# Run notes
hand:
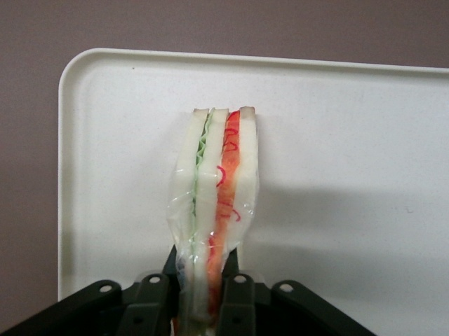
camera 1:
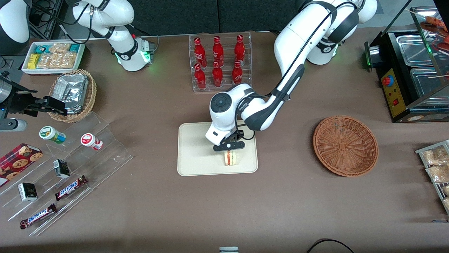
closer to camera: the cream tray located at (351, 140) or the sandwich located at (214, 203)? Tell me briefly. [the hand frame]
It's the sandwich.
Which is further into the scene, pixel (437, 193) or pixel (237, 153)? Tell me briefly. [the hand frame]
Pixel (437, 193), I'd say.
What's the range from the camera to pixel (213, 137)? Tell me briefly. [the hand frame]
The depth is 16.1cm.
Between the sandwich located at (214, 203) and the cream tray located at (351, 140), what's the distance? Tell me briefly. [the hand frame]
That's roughly 13.4cm.
